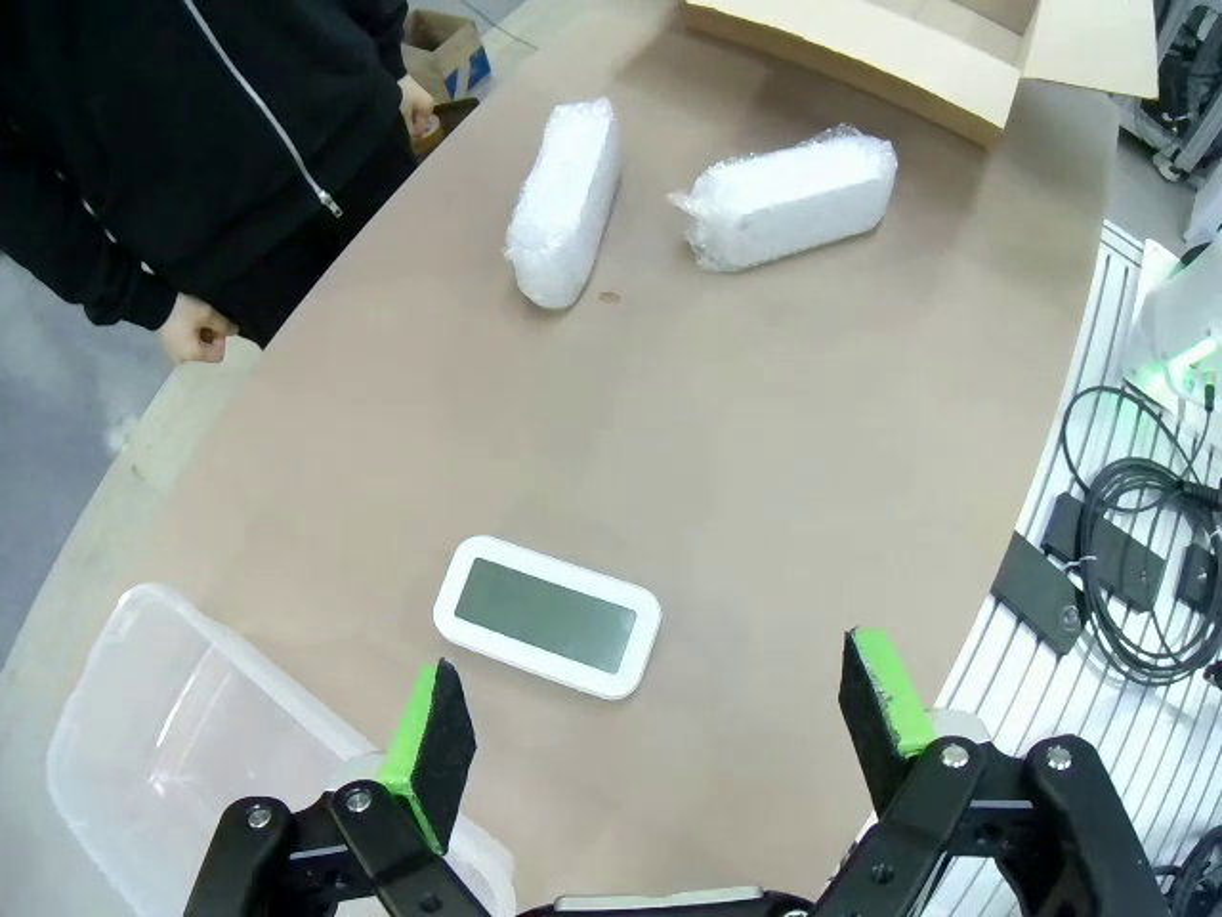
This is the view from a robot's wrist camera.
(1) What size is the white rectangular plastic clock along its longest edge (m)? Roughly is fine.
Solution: 0.13
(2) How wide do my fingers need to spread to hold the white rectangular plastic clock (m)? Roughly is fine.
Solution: 0.07
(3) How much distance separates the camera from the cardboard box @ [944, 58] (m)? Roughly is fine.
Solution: 0.45
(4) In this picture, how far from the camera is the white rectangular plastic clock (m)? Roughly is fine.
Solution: 0.41
